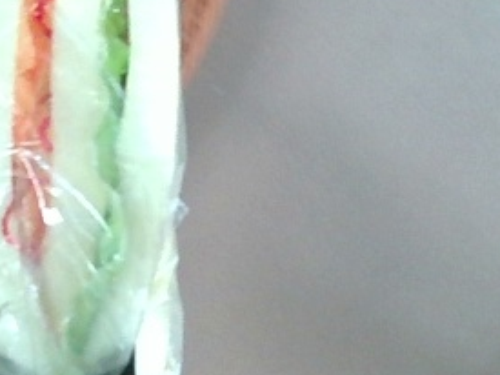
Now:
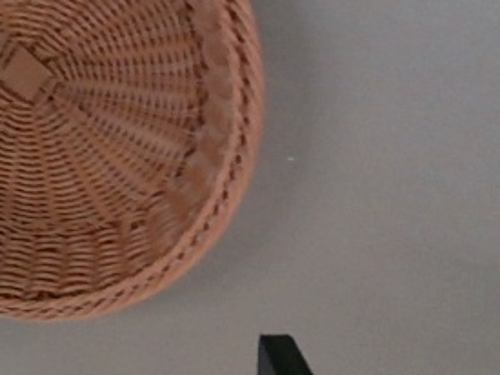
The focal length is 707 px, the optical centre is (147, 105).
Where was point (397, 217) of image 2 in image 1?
[308, 180]
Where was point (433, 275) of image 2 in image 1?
[325, 250]
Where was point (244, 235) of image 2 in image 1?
hidden
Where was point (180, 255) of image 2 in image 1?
hidden
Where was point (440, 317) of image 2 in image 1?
[319, 294]
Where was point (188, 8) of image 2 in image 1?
out of view
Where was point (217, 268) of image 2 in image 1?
hidden
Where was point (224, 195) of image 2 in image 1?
hidden
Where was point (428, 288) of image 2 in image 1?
[316, 262]
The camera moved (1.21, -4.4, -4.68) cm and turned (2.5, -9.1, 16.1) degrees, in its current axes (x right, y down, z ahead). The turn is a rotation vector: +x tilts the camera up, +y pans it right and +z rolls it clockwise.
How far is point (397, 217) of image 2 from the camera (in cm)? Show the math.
Match in image 1: (308, 180)
Lens distortion: small
With the camera's turn undone = (308, 180) rotated by (-2.5, 9.1, -16.1) degrees = (451, 149)
Shift in y = 149 − 217 = -68 px
Pixels from centre = 149 − 105 = 44 px
Depth = (focal length × move down − pixels from centre × move ahead) / shift = (707 × (-4.4) − 44 × (-4.68)) / (-68) = (-3110.8 − (-205.92)) / (-68) = -2904.88 / (-68) = 42.7 cm
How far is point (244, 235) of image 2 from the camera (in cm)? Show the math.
Match in image 1: hidden, so can't triangulate
Depth ≈ 45.0 cm
